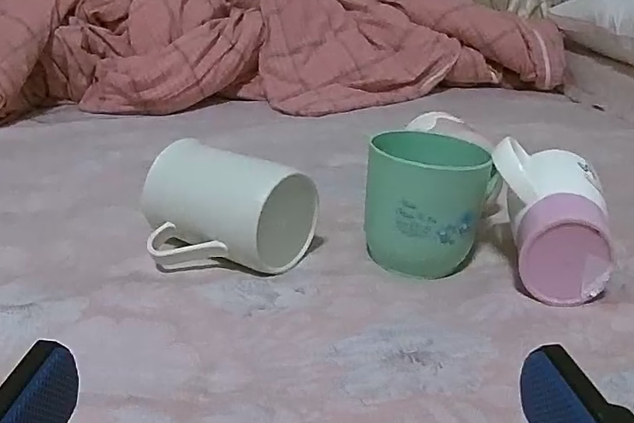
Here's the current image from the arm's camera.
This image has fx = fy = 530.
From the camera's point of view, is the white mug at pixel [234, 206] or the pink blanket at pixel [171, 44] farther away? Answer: pink blanket
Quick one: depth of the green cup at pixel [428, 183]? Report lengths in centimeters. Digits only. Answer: 33.2
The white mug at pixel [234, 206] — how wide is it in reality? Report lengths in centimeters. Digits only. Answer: 7.5
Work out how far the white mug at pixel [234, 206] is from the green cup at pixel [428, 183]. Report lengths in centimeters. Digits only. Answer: 12.7
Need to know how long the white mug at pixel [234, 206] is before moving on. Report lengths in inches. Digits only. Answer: 5.2
